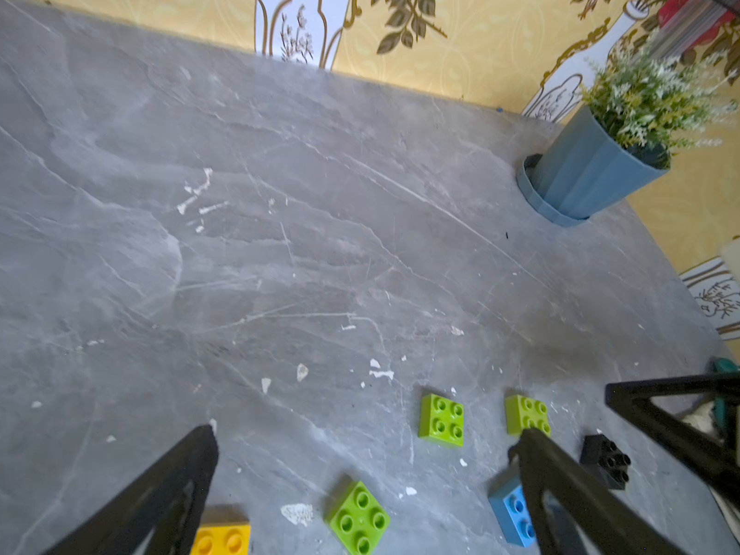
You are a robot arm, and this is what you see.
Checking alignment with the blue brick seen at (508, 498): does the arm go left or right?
right
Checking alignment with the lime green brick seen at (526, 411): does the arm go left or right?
right
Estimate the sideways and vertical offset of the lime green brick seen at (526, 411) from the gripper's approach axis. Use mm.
right 156mm, down 154mm
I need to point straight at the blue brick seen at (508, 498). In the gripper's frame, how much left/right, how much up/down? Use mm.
right 118mm, down 175mm
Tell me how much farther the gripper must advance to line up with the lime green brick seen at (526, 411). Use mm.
about 140mm
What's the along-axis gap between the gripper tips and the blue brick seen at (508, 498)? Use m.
about 0.080m
